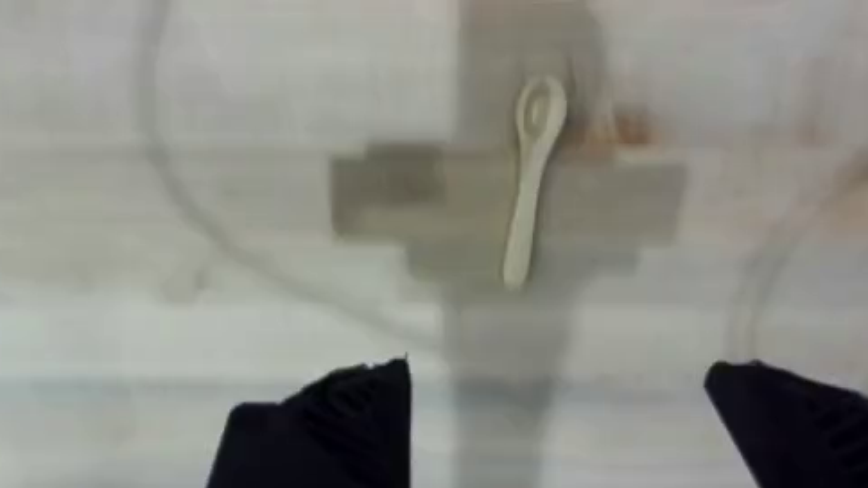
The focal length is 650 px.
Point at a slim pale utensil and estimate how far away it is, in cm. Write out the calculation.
Pixel: (544, 104)
Edges: (526, 278), (543, 76)
Apparent size = √((543 - 526)² + (278 - 76)²) = 203 px
Physical size ≈ 10.7 cm
Depth = focal length · physical size / apparent size = 650 · 10.7 / 203 = 34.3 cm
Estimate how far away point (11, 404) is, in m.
0.415
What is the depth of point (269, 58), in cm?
32.9
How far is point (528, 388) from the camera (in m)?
0.409
